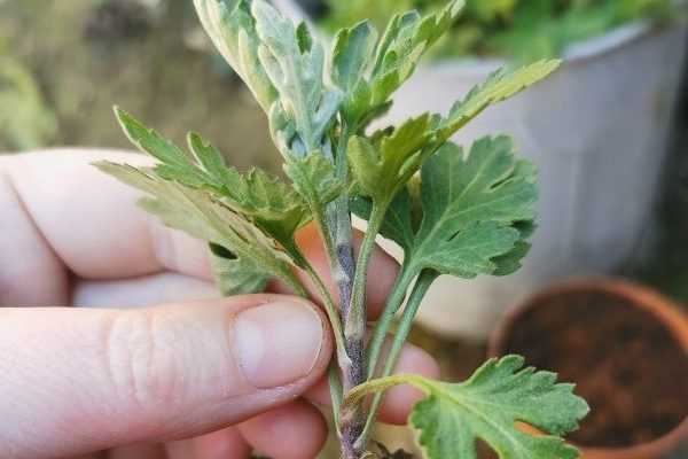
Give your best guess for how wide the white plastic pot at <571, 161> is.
Around 0.240 m

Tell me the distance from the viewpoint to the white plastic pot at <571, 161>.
Around 0.877 m

